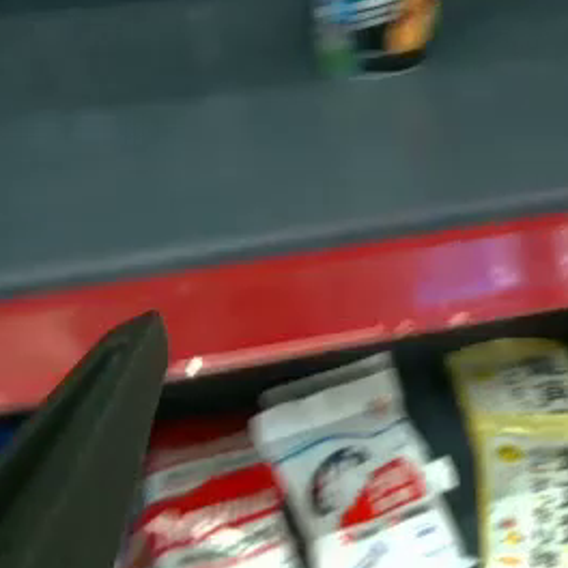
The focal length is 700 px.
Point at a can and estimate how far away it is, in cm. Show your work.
Pixel: (356, 33)
Edges: (315, 23), (435, 23)
Apparent span = 435 - 315 = 120 px
Actual span ≈ 6.4 cm
Distance = focal length × actual span / apparent span = 700 × 6.4 / 120 = 37.3 cm
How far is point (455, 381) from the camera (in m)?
0.76
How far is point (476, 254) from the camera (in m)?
0.29
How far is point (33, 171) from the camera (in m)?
0.32
